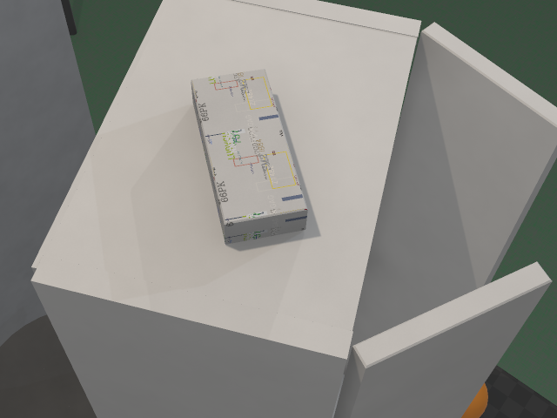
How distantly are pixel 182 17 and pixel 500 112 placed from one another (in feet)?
0.741

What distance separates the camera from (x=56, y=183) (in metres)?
1.447

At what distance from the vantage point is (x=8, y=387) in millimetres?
1016

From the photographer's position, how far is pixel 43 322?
3.466 feet

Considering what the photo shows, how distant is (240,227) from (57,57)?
92.6cm

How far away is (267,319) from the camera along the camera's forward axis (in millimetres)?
419

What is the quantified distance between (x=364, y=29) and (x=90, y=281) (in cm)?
25.6

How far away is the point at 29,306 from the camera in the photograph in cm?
160.5

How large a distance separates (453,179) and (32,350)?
66.4 cm

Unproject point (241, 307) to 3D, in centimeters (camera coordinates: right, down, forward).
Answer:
(-2.0, 5.3, 42.2)

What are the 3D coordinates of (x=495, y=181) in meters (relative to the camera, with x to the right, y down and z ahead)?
(0.159, -0.020, 0.577)

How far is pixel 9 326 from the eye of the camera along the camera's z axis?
1587 millimetres

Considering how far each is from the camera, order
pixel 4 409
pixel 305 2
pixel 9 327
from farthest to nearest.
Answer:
pixel 9 327, pixel 4 409, pixel 305 2

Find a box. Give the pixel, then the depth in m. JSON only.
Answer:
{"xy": [248, 157], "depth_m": 0.451}

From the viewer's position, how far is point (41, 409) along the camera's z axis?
3.304 feet

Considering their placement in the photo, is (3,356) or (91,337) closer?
(91,337)

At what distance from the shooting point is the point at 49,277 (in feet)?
1.407
